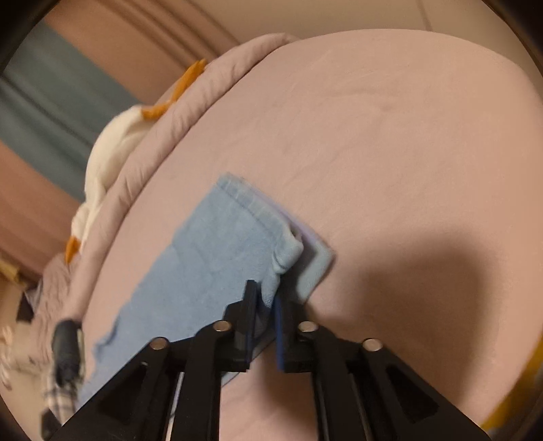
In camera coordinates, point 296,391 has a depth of 0.099 m.
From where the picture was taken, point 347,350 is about 0.069 m away.
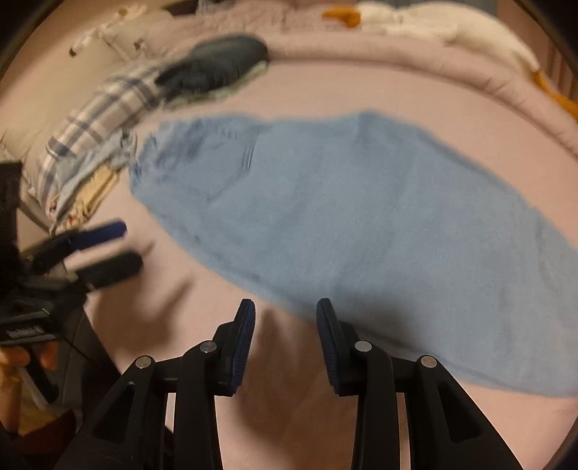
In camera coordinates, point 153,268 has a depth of 0.177 m.
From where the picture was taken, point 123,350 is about 0.142 m away.
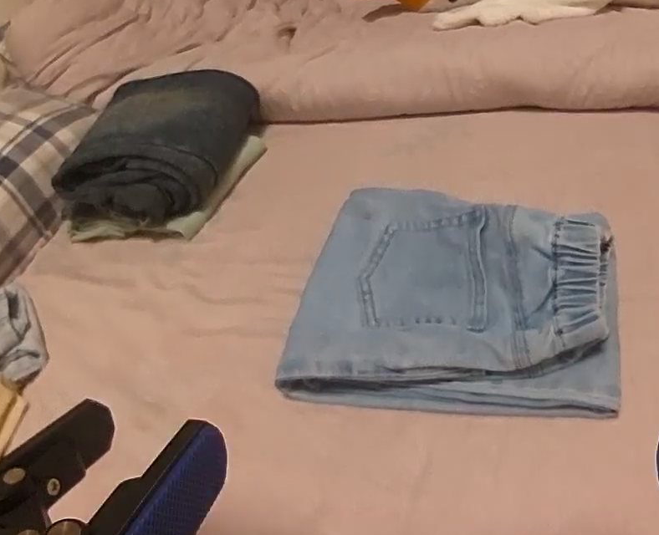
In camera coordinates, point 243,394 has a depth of 0.376 m.
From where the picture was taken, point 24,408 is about 0.440 m away.
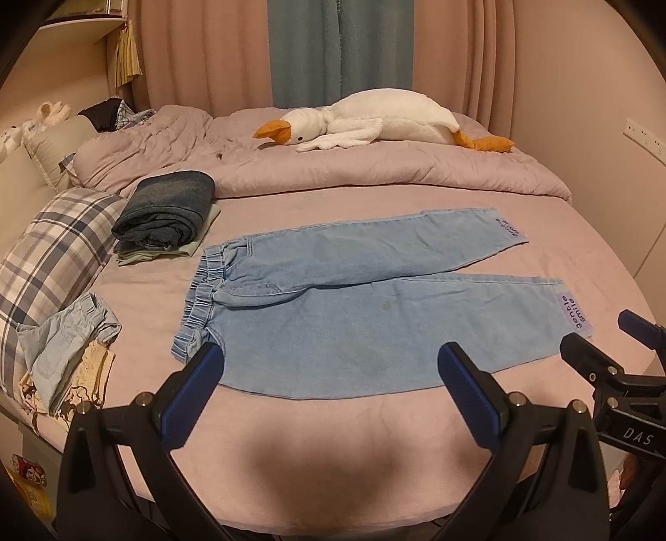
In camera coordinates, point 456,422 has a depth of 0.226 m.
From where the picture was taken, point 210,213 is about 0.528 m away.
